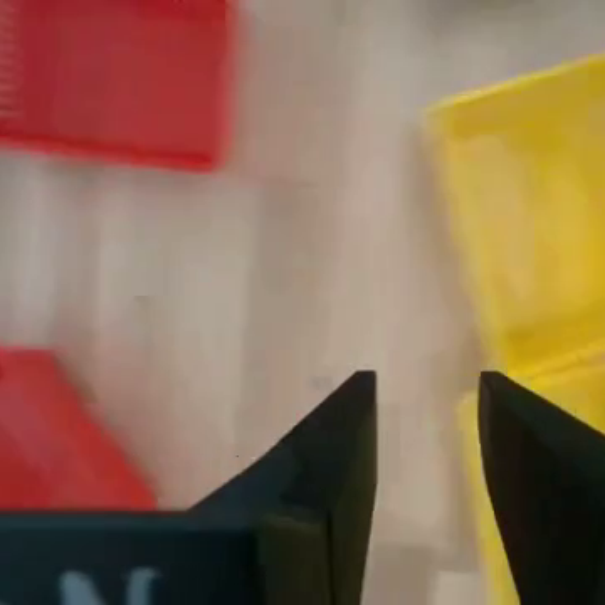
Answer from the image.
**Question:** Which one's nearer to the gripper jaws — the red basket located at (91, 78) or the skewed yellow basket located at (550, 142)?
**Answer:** Looks like the skewed yellow basket.

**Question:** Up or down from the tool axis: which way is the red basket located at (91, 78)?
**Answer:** Go up.

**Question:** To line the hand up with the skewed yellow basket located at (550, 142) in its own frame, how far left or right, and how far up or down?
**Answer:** Go 3.8 inches right and 1.2 inches up.

